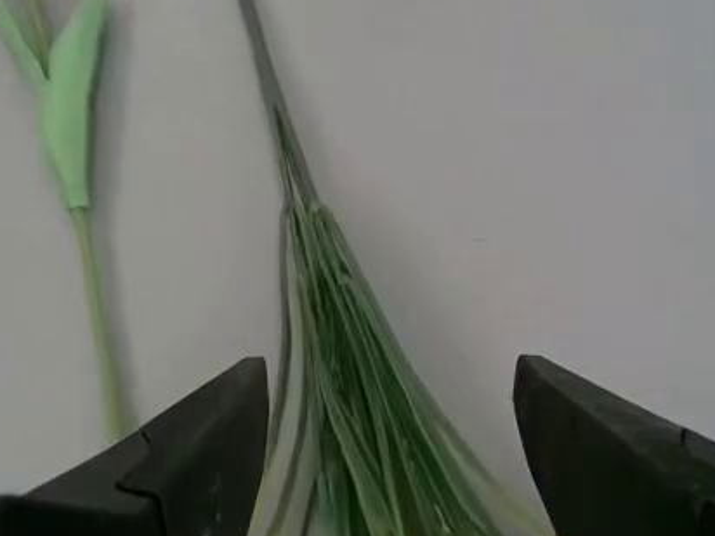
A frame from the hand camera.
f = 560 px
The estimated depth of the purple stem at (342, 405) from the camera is 0.18m.
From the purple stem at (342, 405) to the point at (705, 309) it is 0.12m.
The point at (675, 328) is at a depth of 0.18m.
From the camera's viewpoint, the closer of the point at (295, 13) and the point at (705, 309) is the point at (705, 309).
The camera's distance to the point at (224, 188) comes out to 0.21m.
